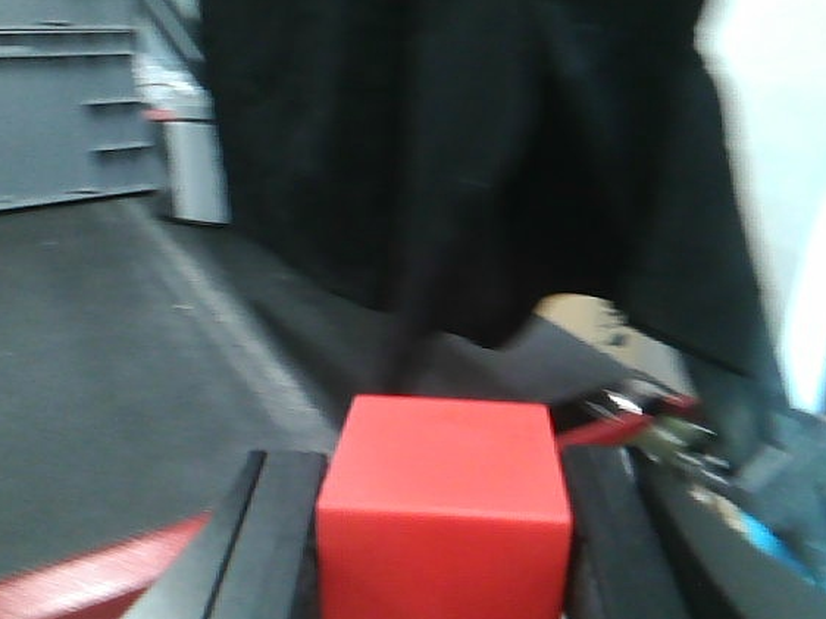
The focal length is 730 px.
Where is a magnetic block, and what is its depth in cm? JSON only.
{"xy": [446, 521], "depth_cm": 8.7}
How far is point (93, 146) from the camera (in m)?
1.081
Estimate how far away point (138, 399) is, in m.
0.609
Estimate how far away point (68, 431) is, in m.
0.562
